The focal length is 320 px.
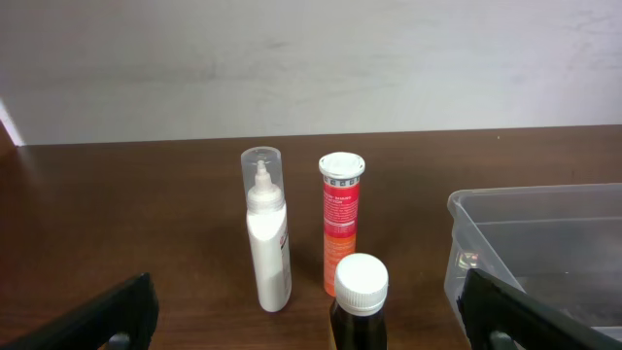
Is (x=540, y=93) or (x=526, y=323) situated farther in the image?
(x=540, y=93)

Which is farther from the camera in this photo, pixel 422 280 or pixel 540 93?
pixel 540 93

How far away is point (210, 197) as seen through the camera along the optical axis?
44.8cm

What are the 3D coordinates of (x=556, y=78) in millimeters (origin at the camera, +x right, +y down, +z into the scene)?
(458, -183, 584)

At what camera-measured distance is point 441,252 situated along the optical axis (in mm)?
344

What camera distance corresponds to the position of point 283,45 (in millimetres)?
544

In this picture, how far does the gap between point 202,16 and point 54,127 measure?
14.65 inches

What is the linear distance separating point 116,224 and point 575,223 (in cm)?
50.2

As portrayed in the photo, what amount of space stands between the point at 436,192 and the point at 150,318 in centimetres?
41.6

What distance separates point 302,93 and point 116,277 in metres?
0.413

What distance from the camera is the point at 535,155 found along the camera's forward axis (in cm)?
53.1

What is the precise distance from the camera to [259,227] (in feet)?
0.784

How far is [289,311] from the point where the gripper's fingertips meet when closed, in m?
0.211

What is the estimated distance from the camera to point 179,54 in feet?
1.795

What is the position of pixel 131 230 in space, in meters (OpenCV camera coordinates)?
(-0.224, 0.068, 0.389)

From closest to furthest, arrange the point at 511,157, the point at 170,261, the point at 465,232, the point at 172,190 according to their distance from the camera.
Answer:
the point at 465,232, the point at 170,261, the point at 172,190, the point at 511,157

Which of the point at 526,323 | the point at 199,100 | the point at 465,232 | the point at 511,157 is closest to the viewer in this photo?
the point at 526,323

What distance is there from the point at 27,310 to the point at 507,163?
639 millimetres

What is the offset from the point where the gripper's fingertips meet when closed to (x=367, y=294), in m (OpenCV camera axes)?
(0.031, 0.029, 0.072)

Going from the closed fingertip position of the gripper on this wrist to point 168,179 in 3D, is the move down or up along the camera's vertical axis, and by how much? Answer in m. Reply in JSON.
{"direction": "up", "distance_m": 0.028}

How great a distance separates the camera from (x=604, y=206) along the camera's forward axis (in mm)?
271

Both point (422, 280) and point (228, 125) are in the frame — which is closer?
point (422, 280)

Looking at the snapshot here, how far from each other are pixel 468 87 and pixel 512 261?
394 millimetres

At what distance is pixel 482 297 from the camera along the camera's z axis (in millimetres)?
84

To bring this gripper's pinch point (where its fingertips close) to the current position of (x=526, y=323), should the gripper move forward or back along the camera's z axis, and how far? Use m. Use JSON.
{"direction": "back", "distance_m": 0.028}

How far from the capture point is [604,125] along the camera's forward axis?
626 mm

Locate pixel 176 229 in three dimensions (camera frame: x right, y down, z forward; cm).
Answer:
(-16.7, 6.7, 38.9)
